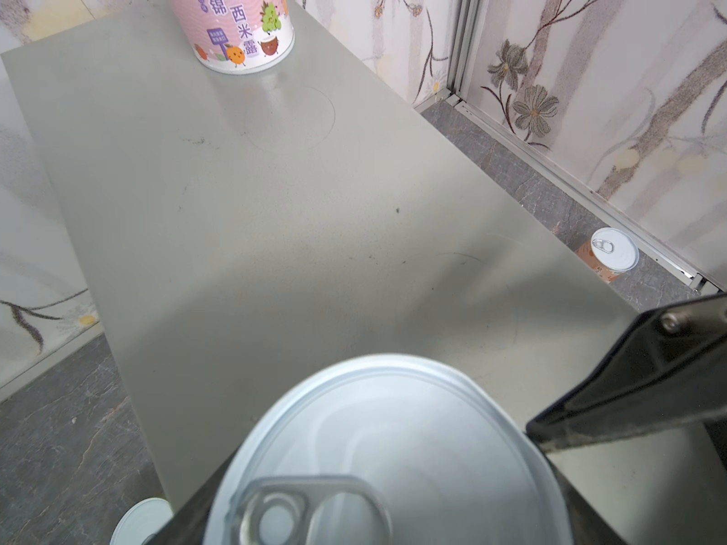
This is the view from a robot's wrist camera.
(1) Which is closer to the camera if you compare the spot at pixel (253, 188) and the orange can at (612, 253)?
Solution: the spot at pixel (253, 188)
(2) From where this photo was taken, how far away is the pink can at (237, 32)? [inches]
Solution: 8.0 inches
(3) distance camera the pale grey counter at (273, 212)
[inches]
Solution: 7.0 inches
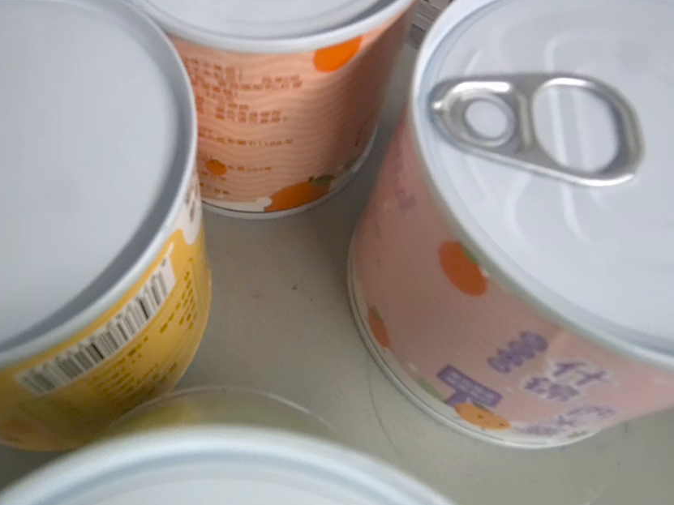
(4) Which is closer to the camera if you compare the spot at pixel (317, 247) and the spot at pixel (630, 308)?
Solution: the spot at pixel (630, 308)
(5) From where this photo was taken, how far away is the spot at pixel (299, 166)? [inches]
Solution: 5.3 inches
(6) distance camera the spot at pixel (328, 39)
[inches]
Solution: 3.9 inches
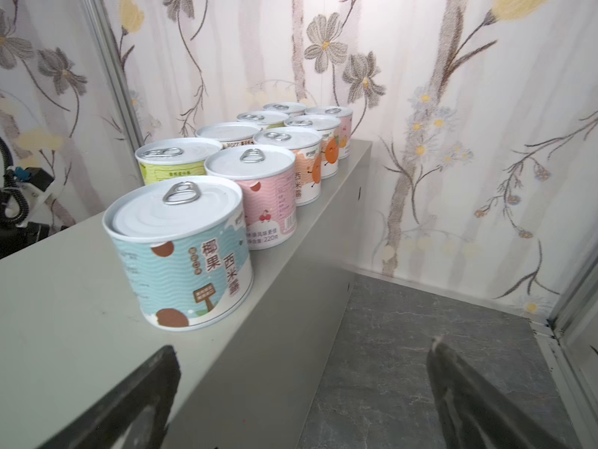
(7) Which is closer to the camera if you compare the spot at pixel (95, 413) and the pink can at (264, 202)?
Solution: the spot at pixel (95, 413)
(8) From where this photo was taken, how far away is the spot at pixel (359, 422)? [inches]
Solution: 16.6 inches
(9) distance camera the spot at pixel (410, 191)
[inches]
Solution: 23.6 inches
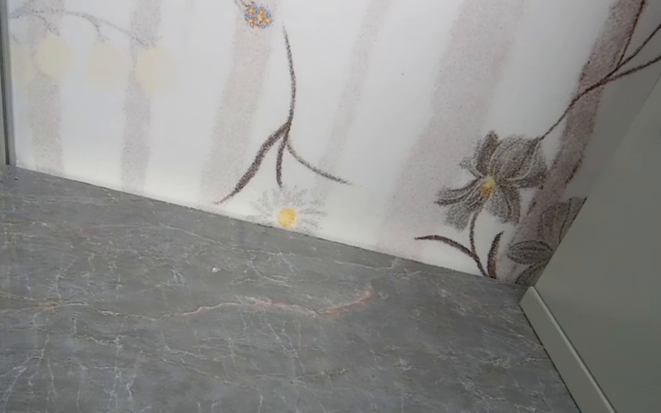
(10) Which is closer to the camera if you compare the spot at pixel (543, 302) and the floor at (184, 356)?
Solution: the floor at (184, 356)
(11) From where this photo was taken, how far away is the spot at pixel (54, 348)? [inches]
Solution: 9.8 inches
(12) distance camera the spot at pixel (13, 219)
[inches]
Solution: 13.5 inches
